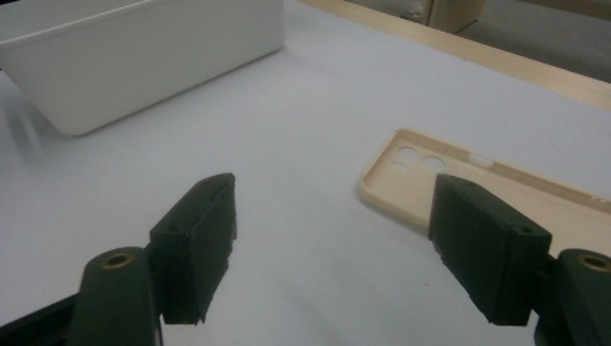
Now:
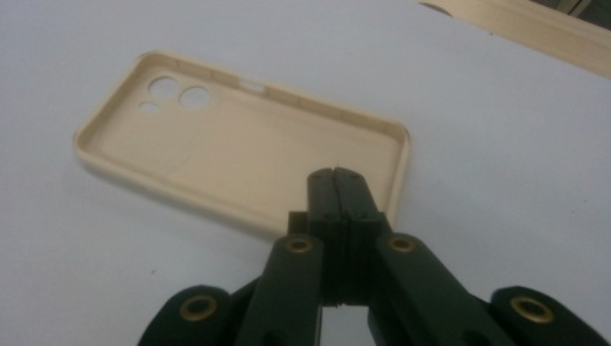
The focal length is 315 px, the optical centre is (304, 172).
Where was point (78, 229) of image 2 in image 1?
[363, 242]
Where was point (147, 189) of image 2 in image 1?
[409, 223]
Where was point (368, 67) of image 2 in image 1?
[577, 159]
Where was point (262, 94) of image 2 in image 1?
[489, 168]
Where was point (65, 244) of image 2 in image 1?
[355, 250]
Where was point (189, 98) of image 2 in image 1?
[429, 164]
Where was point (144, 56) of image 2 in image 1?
[399, 131]
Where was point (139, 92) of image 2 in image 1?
[390, 155]
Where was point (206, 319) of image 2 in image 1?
on the gripper
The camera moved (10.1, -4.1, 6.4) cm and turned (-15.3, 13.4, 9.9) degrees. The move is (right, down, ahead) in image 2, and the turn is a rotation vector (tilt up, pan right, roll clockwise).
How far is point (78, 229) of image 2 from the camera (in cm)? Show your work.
In image 1: (363, 242)
Lens distortion: small
Without the rotation = (363, 242) rotated by (15.3, -13.4, -9.9) degrees = (292, 152)
Shift in x = 292 − 78 = 214 px
Pixels from centre = 292 − 304 = -12 px
Depth = (focal length × move right − pixels from centre × move ahead) / shift = (315 × 10.1 − (-12) × 6.4) / 214 = (3181.5 − (-76.8)) / 214 = 3258.3 / 214 = 15.2 cm
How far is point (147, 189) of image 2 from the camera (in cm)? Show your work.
In image 1: (409, 223)
Lens distortion: small
Without the rotation = (409, 223) rotated by (15.3, -13.4, -9.9) degrees = (331, 126)
Shift in x = 331 − 147 = 184 px
Pixels from centre = 331 − 304 = 27 px
Depth = (focal length × move right − pixels from centre × move ahead) / shift = (315 × 10.1 − 27 × 6.4) / 184 = (3181.5 − 172.8) / 184 = 3008.7 / 184 = 16.4 cm
